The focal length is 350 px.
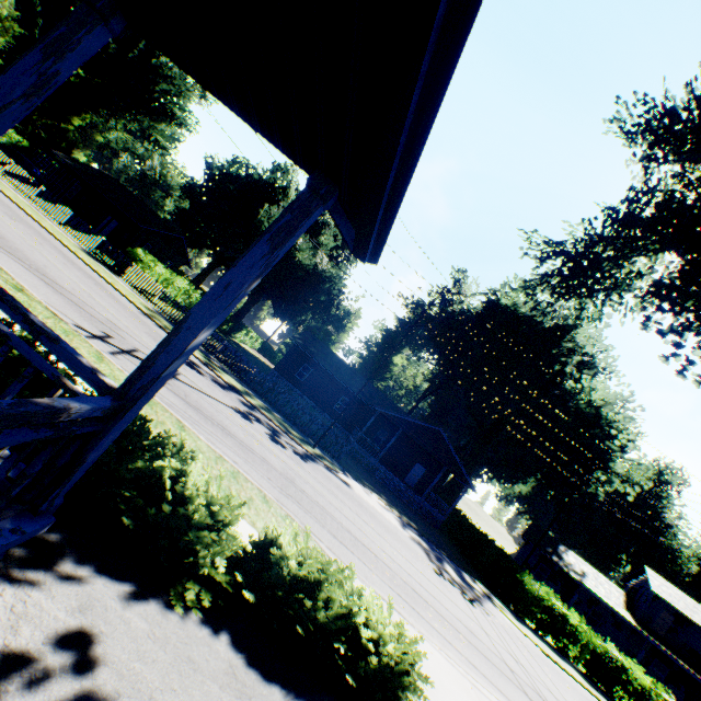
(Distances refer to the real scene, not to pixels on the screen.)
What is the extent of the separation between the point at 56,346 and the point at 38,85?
7.46 ft

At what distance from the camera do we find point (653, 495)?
62406 mm

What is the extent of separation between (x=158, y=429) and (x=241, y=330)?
40376 millimetres

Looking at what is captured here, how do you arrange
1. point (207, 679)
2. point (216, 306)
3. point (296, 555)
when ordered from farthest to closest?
point (296, 555) > point (207, 679) > point (216, 306)

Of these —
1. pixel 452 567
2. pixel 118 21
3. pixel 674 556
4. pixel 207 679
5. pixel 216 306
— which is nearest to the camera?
pixel 216 306

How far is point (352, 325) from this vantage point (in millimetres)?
75312

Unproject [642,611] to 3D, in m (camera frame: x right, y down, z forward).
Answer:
(26.45, 23.68, 31.77)

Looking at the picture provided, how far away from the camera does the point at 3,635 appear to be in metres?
2.78

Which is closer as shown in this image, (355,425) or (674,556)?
(355,425)

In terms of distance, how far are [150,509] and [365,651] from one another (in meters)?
3.67

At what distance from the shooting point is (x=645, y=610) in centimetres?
3162

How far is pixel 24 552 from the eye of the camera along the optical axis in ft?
11.3

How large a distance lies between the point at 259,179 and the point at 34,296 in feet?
134

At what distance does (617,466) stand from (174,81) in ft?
272

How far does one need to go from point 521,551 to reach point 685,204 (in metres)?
36.7

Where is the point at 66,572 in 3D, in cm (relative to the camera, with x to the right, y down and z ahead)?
(-290, 227, 358)

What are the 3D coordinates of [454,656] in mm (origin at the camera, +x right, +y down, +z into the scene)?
(2609, 7718, 8836)

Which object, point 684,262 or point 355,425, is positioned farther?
point 355,425

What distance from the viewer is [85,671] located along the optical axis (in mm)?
2973

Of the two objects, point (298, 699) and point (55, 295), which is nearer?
point (298, 699)

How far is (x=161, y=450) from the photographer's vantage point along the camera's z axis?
5328mm

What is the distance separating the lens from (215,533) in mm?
4582

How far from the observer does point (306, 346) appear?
1388 inches
